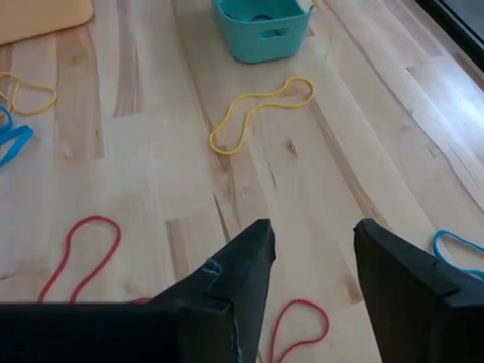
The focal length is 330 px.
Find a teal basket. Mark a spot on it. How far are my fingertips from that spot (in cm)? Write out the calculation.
Where the fingertips would meet: at (318, 236), depth ≈ 10.9 cm
Teal basket: at (263, 24), depth ≈ 33.8 cm
Forward = object depth - fingertip depth = 33.8 - 10.9 = 22.9 cm
Right of the fingertips ≈ -3.5 cm
Down from the fingertips ≈ -18.0 cm
Distance = sqrt(forward^2 + right^2 + down^2) = sqrt(22.9^2 + (-3.5)^2 + (-18.0)^2) = 29.3 cm
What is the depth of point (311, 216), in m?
0.285
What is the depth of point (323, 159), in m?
0.318
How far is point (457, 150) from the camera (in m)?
0.337
